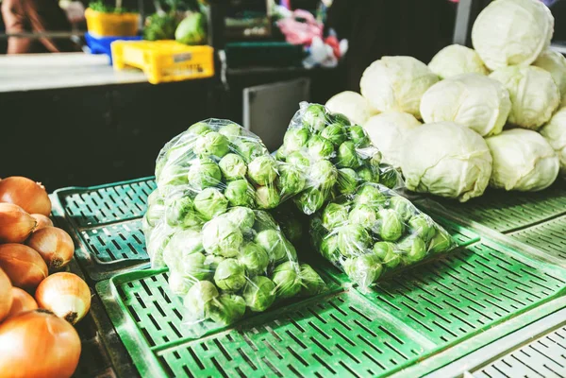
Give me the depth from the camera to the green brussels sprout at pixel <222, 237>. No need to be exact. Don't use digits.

eighty-five centimetres

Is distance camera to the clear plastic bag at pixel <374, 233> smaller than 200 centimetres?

yes

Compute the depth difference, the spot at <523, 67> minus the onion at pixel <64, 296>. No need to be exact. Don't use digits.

forty-seven centimetres

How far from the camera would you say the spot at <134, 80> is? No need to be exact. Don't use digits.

one hundred ninety-seven centimetres

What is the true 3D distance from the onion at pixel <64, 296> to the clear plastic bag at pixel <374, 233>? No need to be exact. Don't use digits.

forty centimetres

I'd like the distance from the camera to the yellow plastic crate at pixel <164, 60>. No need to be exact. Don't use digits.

one hundred ninety-six centimetres

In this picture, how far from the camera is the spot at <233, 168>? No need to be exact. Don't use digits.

ninety-two centimetres

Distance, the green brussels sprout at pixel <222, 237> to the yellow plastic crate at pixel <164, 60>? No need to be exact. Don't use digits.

one hundred twenty-two centimetres

